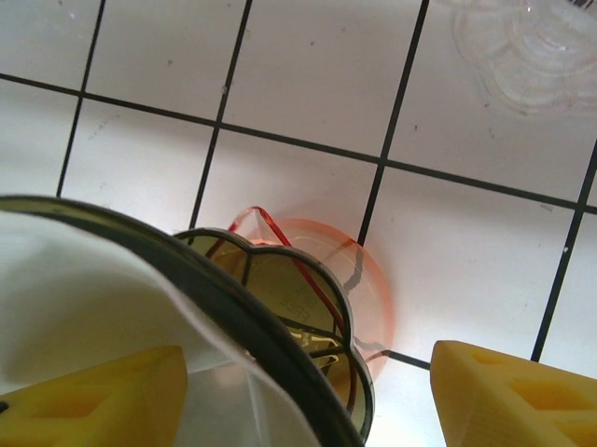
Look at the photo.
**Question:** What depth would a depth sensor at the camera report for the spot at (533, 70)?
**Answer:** 184 mm

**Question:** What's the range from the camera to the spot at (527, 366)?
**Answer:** 73 mm

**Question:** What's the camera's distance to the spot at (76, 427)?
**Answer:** 56 mm

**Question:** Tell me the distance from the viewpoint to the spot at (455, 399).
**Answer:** 79 mm

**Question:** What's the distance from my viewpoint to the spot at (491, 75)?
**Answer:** 189 mm

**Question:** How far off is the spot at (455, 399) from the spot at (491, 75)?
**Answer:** 173 mm

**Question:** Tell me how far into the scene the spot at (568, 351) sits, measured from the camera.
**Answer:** 182 mm

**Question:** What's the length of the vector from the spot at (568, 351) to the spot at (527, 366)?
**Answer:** 145 mm

